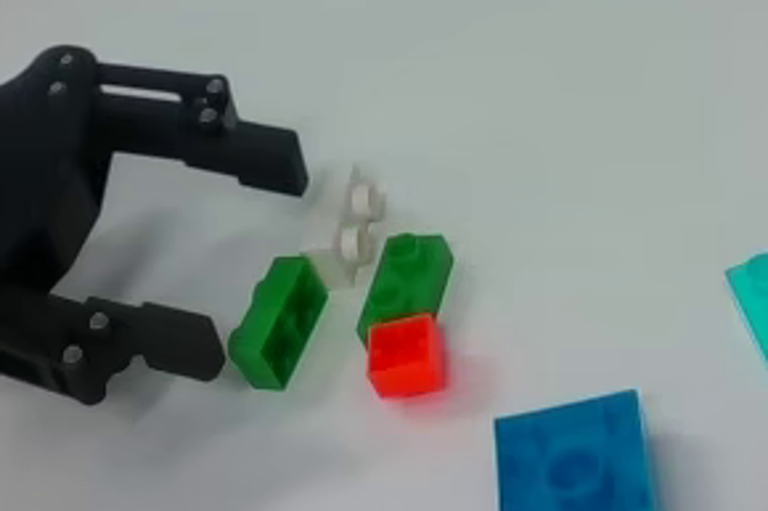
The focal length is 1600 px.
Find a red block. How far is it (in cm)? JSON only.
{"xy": [406, 350], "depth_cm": 37.9}
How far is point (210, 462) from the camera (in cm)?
39.3
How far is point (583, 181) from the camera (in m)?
0.418
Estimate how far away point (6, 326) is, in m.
0.366
